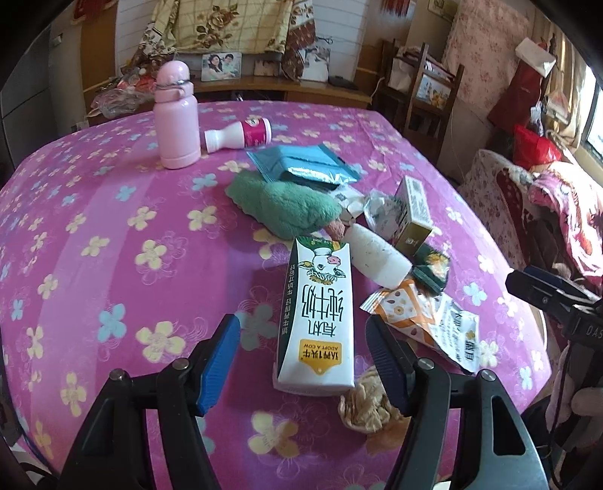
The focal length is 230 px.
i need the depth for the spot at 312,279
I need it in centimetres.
16.5 cm.
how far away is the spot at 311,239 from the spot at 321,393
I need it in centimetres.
12.0 cm.
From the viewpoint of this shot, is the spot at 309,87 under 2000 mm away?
Yes.
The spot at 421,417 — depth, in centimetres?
4.8 cm.
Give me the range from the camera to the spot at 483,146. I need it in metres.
1.141 m.
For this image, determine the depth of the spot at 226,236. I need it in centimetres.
22.9 cm.
